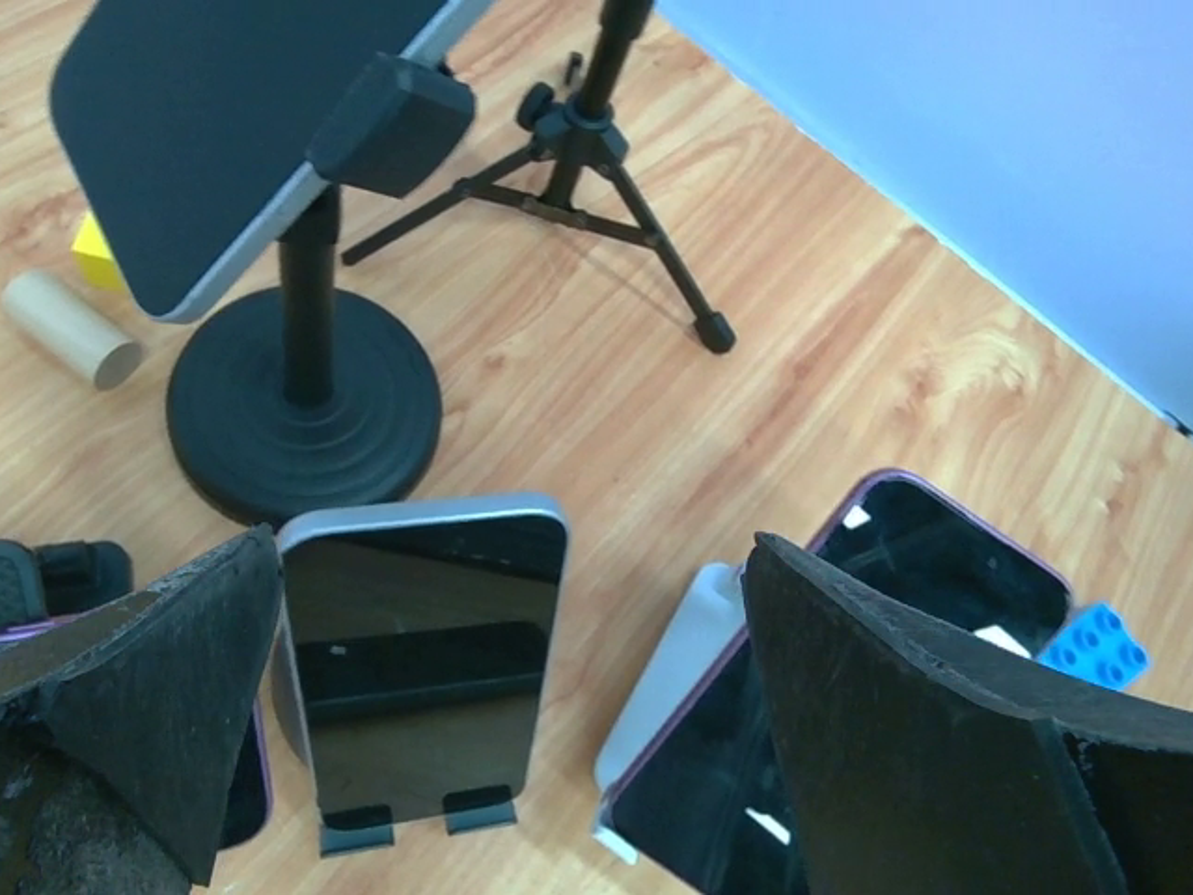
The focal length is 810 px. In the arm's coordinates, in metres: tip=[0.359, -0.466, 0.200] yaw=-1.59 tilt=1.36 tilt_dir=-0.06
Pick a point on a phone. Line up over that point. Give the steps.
Phone: at (699, 810)
Where the gripper would land: (458, 642)
Error right in the image ≈ 0.085 m
Error up in the image ≈ -0.037 m
Image right, in the arm's axes = (cos(yaw), sin(yaw)) = (cos(-1.59), sin(-1.59)) = (-0.019, -1.000)
Image up, in the arm's axes = (-sin(yaw), cos(yaw)) = (1.000, -0.019)
Move = error right × image right + error up × image up = 0.085 × (-0.019, -1.000) + (-0.037) × (1.000, -0.019) = (-0.039, -0.084) m
New position = tip + move = (0.359, -0.466) + (-0.039, -0.084) = (0.320, -0.550) m
Distance to move = √((-0.039)² + (-0.084)²) = 0.093 m
Already lined up (within 0.02 m)? 0.093 ≥ 0.02, so no
